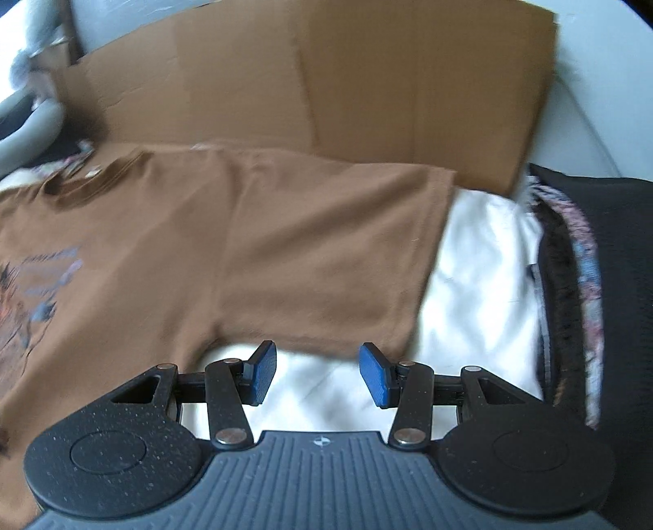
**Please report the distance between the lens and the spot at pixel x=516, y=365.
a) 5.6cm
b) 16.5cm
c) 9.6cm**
b) 16.5cm

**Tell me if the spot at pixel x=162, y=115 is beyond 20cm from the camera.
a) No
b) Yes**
b) Yes

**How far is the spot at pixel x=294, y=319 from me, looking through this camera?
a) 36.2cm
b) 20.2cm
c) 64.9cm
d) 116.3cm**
b) 20.2cm

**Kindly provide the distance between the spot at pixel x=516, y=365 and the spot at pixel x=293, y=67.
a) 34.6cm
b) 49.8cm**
a) 34.6cm

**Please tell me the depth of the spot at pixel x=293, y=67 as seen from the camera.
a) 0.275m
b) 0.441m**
a) 0.275m

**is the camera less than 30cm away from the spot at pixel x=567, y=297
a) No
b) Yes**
b) Yes

